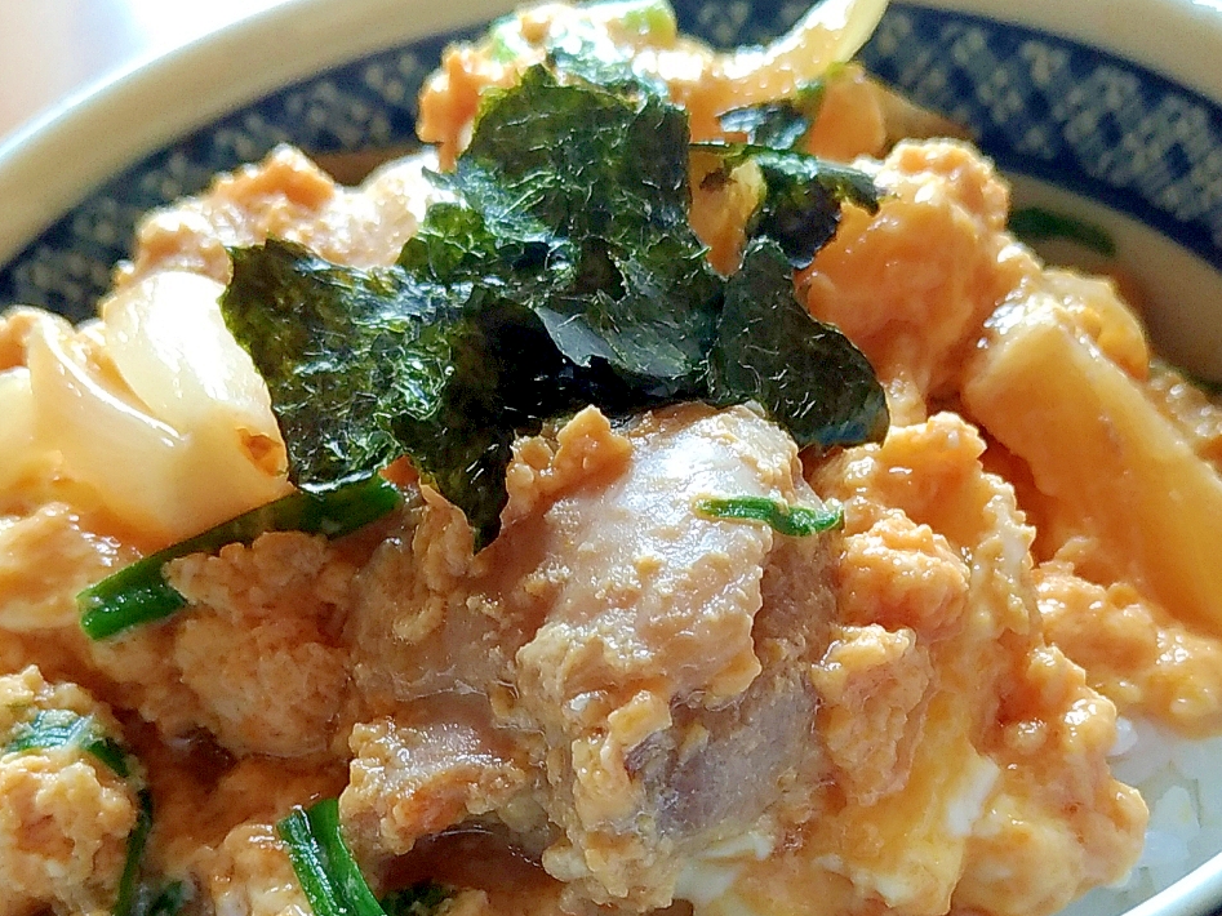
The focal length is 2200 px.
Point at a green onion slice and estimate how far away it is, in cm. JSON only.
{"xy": [275, 515], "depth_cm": 19.3}
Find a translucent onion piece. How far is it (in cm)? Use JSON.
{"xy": [136, 445], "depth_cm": 19.3}
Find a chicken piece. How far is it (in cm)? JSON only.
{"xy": [667, 654], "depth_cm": 16.6}
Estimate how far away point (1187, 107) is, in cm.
22.8
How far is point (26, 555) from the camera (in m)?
0.196
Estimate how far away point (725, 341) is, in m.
0.189
